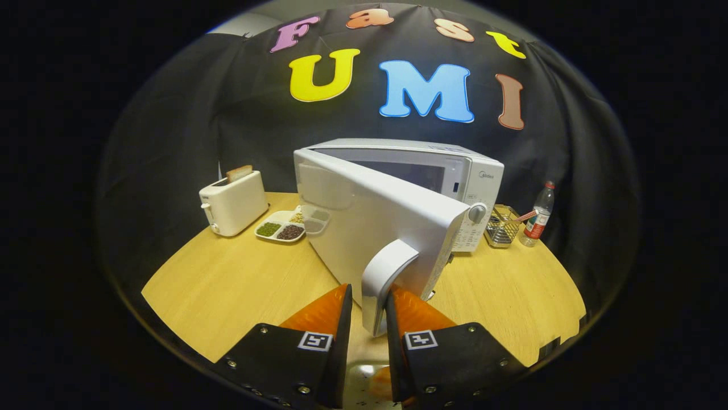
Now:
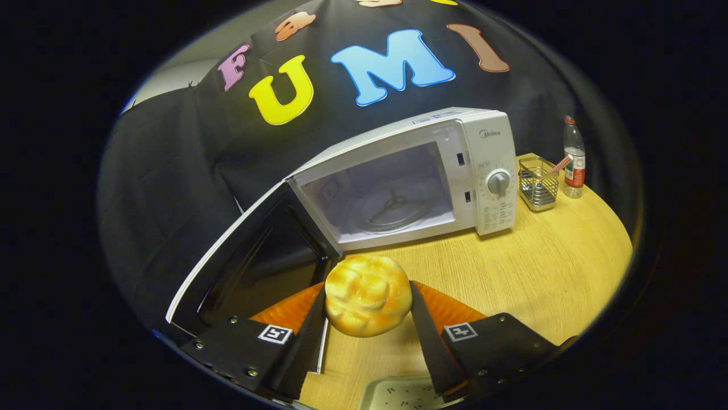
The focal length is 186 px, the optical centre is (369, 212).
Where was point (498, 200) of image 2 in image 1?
[471, 226]
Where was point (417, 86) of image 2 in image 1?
[437, 117]
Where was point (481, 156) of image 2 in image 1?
[473, 190]
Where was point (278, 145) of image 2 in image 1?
[290, 119]
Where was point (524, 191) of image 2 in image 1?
[487, 228]
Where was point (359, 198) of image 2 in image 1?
hidden
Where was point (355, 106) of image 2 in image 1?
[376, 113]
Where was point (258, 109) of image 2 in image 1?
[290, 80]
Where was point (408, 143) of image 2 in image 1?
[425, 162]
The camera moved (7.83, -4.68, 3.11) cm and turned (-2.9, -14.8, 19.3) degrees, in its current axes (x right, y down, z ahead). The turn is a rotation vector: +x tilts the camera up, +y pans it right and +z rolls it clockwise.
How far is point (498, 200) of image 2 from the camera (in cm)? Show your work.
Match in image 1: (471, 226)
Lens distortion: too large to triangulate
Depth: about 24.3 cm
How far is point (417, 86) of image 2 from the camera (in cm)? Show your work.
Match in image 1: (437, 117)
Lens distortion: too large to triangulate
Depth: about 44.5 cm
